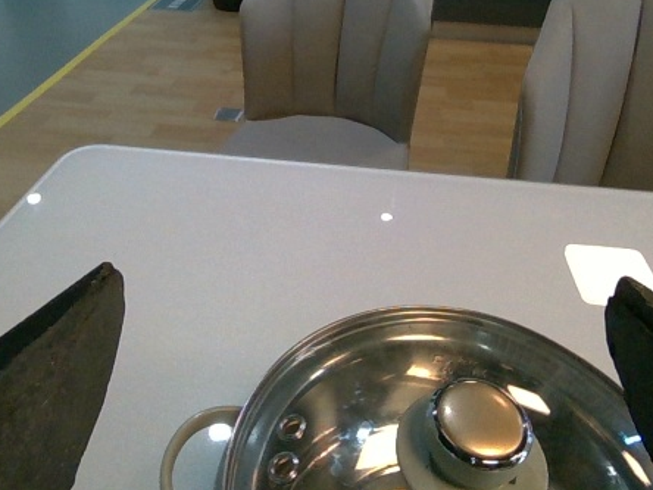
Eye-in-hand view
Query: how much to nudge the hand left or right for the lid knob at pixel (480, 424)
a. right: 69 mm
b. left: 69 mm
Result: a. right: 69 mm
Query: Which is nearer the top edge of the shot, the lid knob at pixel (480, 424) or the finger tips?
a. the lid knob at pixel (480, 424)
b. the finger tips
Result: b. the finger tips
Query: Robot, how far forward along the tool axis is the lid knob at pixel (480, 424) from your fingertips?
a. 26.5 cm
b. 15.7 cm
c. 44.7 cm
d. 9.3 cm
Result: d. 9.3 cm
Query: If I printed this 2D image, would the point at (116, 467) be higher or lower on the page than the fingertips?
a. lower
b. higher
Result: a. lower
